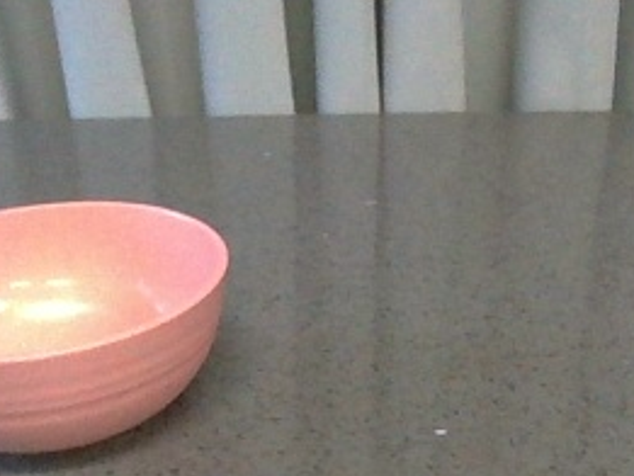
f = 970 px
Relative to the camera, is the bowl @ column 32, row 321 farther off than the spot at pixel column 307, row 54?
no
